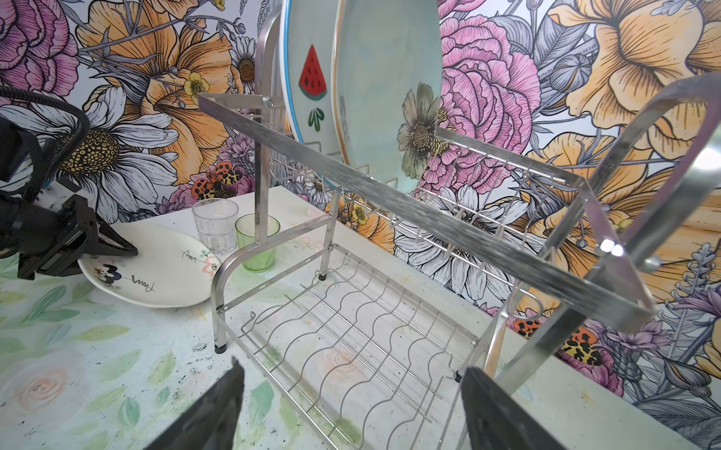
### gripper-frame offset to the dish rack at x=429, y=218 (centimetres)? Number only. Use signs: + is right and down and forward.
[+3.9, -4.0, +5.2]

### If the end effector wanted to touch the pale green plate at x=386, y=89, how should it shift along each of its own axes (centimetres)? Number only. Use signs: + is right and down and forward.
[+3.4, -9.8, +21.1]

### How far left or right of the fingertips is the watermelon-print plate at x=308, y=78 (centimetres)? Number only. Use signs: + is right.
-3.3

